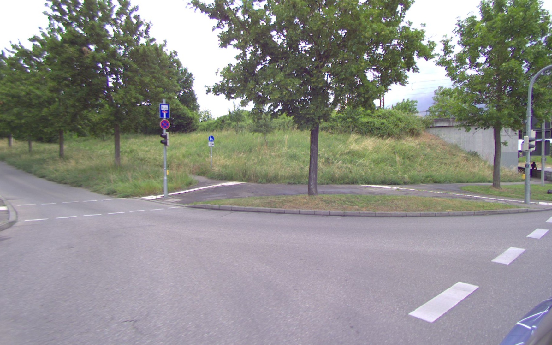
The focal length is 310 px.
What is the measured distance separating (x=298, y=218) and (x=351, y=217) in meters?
1.70

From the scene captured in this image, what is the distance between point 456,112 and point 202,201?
14971 millimetres

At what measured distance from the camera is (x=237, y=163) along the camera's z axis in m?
20.2

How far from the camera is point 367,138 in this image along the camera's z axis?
87.7ft

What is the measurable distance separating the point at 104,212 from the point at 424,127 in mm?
30518

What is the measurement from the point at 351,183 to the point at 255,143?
1251 centimetres

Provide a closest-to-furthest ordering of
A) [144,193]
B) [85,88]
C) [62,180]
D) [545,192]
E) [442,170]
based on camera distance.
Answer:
[144,193] < [545,192] < [85,88] < [62,180] < [442,170]

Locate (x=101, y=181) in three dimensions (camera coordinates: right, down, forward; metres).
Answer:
(-10.06, 0.53, 18.01)

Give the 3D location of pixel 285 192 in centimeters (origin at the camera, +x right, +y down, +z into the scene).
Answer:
(45, 93, 1504)

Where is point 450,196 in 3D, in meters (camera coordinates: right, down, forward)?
(7.30, 0.98, 13.17)

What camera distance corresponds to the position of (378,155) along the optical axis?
2314cm

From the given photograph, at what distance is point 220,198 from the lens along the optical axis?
43.4 ft

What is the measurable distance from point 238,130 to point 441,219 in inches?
1184

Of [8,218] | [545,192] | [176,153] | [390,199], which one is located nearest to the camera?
[8,218]

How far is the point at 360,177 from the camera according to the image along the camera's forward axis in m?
19.0

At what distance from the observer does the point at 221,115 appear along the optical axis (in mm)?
47056

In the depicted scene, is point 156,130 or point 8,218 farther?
point 156,130

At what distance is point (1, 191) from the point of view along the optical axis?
16.1m

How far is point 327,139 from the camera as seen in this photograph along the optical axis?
1149 inches

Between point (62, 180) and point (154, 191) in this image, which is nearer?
point (154, 191)

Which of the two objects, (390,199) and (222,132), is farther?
(222,132)

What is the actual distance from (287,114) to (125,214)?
634 cm

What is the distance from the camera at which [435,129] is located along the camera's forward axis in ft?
116
